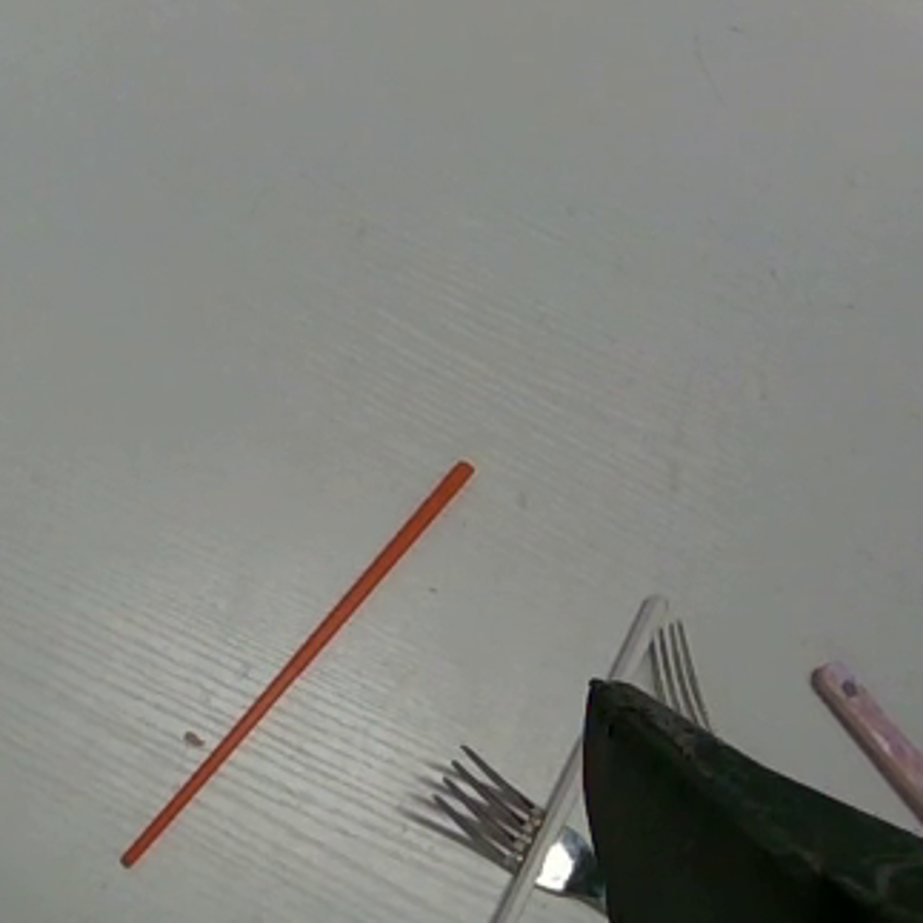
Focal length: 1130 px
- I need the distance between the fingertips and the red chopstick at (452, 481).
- around 28.0 cm
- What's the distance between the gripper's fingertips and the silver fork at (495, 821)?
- around 25.4 cm
